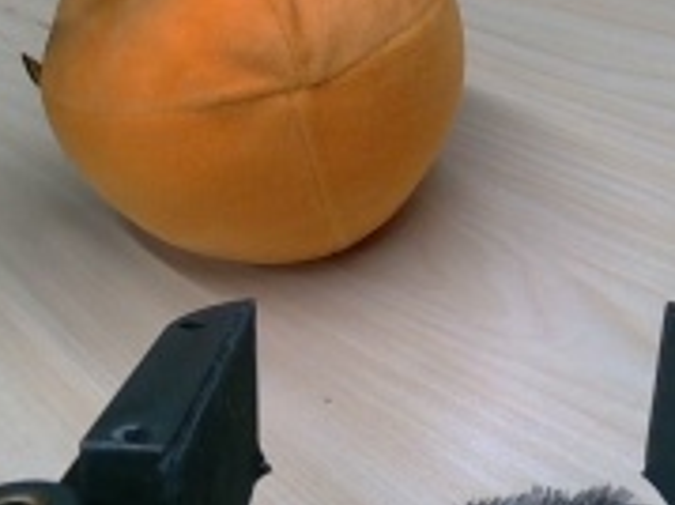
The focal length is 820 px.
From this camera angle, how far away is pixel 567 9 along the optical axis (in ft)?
1.224

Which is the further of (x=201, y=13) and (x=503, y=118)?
(x=503, y=118)

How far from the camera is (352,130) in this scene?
0.215 metres

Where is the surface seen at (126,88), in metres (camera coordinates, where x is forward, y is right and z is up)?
(0.215, -0.053, 0.042)

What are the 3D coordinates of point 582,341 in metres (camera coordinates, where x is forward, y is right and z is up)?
(0.218, 0.067, -0.024)

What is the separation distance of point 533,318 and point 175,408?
0.168 m

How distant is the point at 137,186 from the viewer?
8.94 inches

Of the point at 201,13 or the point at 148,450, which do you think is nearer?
the point at 148,450

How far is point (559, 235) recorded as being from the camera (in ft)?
0.832

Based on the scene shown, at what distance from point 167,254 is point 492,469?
14.2cm

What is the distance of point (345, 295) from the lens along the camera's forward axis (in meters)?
0.251

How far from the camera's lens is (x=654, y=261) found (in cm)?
23.7

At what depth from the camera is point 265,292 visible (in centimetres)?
26.0

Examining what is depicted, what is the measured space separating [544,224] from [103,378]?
14.3cm

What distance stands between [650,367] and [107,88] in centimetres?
15.8

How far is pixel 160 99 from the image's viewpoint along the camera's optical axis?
211 millimetres

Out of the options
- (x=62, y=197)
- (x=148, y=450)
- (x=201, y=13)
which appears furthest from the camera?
(x=62, y=197)

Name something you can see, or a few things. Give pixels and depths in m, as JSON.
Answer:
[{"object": "ball", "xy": [258, 65], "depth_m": 0.204}]
